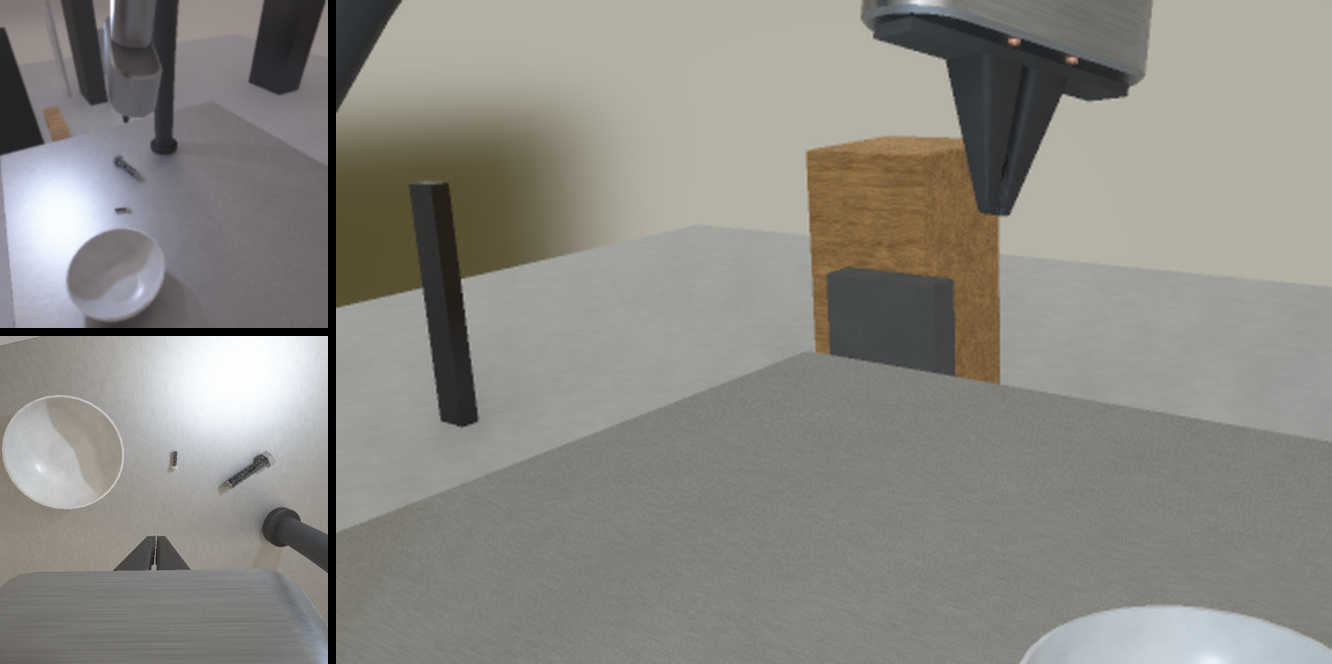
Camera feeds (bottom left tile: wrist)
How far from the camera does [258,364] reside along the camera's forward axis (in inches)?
18.57

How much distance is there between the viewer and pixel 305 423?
53.0 centimetres

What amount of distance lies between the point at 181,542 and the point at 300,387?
0.410 metres

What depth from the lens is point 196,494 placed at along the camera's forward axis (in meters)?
0.507

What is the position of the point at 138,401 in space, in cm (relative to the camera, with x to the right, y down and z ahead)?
(-4.5, -17.6, 43.6)

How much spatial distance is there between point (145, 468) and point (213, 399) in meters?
0.187

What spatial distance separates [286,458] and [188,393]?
0.262 metres

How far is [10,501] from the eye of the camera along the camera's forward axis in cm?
42.7

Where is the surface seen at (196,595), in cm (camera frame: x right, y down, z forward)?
(1.2, 3.6, 9.6)

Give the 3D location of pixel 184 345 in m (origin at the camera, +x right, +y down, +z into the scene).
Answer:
(0.036, -0.277, 0.430)

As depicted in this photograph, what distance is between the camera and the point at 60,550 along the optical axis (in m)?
0.467

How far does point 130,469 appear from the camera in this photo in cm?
46.2

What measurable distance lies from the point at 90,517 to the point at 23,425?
187 mm

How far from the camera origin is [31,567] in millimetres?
463

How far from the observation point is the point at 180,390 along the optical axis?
0.448 meters

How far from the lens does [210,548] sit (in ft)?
1.793
